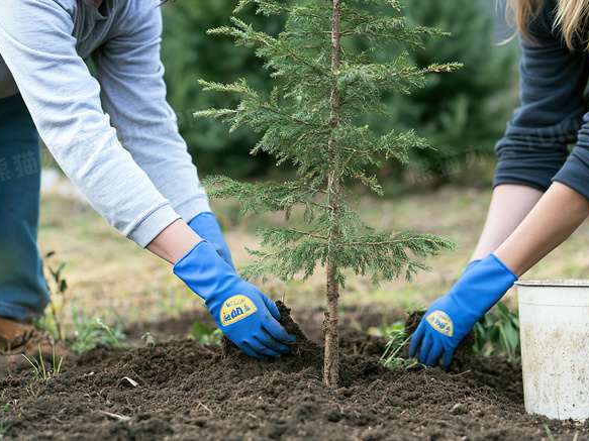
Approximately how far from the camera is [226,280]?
2.04 metres

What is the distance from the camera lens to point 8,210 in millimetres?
2888

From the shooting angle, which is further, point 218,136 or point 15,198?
point 218,136

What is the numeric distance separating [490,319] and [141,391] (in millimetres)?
1564

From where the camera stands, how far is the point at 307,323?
139 inches

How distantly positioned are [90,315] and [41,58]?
7.73ft

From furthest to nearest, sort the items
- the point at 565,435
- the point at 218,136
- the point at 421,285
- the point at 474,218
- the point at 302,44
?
the point at 218,136, the point at 474,218, the point at 421,285, the point at 302,44, the point at 565,435

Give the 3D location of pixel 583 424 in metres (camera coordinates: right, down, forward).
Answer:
(0.86, 0.61, 1.78)

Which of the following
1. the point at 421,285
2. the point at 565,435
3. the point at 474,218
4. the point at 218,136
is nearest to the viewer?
the point at 565,435

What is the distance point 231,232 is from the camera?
21.6 feet

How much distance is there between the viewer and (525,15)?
92.6 inches

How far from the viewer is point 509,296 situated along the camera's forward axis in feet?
13.0

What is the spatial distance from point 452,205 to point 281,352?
5320 millimetres

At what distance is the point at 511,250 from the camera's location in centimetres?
210

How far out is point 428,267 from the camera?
2.06 metres

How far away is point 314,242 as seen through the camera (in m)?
1.99

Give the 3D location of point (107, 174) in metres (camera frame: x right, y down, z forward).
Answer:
(-0.57, -0.14, 1.93)

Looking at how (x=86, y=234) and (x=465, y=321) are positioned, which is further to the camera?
(x=86, y=234)

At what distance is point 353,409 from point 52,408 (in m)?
0.88

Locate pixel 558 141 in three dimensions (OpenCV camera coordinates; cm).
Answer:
(114, -34, 258)

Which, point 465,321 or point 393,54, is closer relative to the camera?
point 465,321

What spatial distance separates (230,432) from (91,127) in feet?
3.31

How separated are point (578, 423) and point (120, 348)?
6.21 ft
